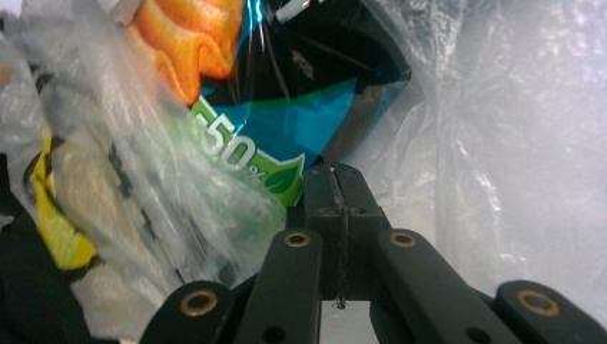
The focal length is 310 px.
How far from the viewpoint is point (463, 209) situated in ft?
0.466

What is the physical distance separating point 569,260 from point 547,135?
56mm

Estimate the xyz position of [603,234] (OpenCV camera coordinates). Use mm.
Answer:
(118, 25, 122)

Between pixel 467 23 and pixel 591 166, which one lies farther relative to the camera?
pixel 467 23

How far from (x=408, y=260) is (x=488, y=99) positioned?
0.418ft

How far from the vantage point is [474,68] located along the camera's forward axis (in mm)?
163

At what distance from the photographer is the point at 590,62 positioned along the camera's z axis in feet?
0.492

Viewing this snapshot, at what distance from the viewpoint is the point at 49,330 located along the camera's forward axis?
0.704 feet

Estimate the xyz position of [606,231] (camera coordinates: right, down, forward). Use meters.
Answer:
(0.120, 0.024, 0.122)

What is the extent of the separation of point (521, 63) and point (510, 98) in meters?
0.022

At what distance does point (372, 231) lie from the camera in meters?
0.084

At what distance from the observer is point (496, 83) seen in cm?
15.8

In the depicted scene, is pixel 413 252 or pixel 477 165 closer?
pixel 413 252

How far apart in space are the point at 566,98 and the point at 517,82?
22 millimetres

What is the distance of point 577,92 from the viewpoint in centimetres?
14.6

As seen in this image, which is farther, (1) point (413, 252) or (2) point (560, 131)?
(2) point (560, 131)

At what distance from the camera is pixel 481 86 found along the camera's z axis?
159mm

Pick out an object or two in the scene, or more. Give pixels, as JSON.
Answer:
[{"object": "blue chip bag", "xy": [287, 122]}]
